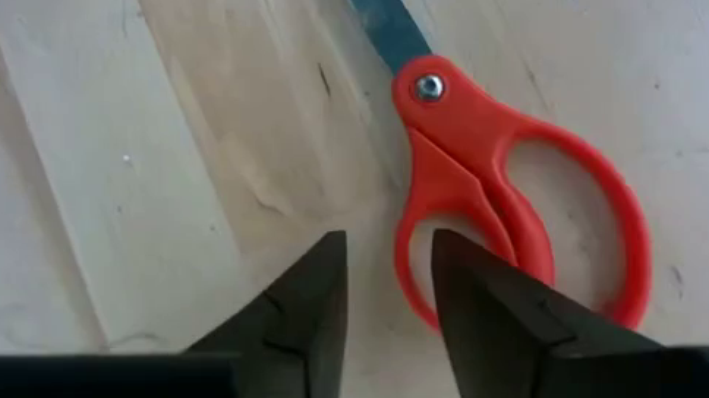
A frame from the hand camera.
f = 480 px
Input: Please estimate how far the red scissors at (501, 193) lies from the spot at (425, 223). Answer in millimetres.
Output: 20 millimetres
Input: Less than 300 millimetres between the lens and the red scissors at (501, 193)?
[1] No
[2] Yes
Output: 2
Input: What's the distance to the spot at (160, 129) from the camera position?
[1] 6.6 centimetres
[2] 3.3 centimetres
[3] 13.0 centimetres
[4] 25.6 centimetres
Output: 3
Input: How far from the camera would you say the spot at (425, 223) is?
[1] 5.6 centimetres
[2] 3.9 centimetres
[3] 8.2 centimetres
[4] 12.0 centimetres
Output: 4
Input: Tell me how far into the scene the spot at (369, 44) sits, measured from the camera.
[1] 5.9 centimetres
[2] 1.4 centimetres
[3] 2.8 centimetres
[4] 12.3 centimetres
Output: 4
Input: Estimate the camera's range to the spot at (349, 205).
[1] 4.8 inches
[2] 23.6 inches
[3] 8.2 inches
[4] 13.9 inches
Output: 1
